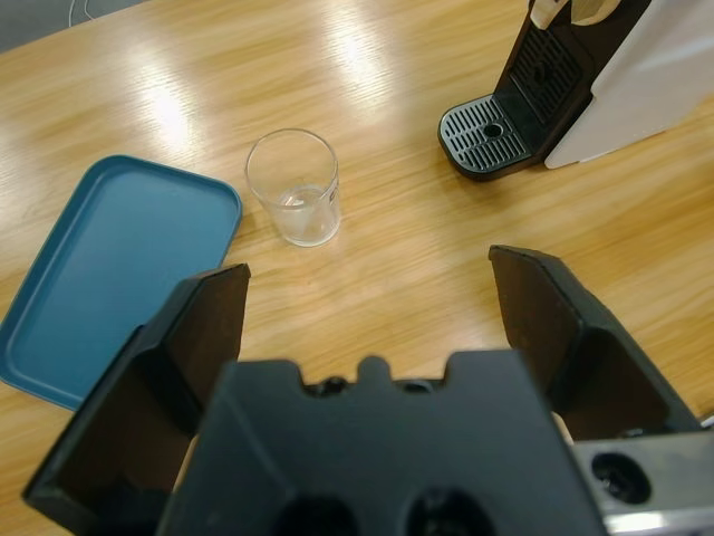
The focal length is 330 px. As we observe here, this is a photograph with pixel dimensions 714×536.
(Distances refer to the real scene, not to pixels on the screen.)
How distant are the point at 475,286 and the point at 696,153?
0.313 m

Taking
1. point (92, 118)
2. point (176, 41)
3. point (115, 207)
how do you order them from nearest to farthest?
point (115, 207) → point (92, 118) → point (176, 41)

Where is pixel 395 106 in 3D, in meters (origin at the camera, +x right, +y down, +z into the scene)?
(0.035, -0.207, 0.376)

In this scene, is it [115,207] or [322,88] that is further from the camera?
[322,88]

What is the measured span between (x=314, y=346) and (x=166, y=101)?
327 millimetres

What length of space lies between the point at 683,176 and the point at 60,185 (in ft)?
2.208

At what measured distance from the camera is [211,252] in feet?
1.069

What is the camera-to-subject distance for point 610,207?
34.5 cm

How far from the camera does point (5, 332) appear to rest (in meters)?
0.297

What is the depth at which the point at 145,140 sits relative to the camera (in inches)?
14.15

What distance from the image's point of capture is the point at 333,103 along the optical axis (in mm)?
375

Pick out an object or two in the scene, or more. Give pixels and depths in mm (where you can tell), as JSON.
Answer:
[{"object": "clear empty glass", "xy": [295, 184]}, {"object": "blue tray", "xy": [112, 278], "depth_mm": 318}]

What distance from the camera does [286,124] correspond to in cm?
36.7

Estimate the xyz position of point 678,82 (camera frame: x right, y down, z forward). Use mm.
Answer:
(267, -176, 270)

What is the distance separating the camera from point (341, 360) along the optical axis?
302 mm

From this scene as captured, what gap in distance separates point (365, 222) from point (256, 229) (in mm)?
111

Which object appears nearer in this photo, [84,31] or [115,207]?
[115,207]

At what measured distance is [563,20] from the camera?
0.737ft
